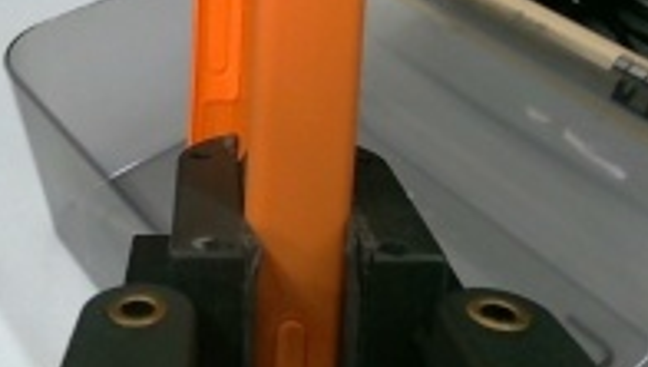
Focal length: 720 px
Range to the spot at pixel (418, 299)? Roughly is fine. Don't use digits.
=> seven centimetres
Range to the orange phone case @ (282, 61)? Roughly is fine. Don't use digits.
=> seven centimetres
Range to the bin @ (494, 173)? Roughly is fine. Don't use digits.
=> thirty-seven centimetres
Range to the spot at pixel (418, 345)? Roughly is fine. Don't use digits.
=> seven centimetres
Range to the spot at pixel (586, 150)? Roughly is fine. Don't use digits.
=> thirty-nine centimetres
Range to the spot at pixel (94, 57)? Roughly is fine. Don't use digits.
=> twenty-nine centimetres
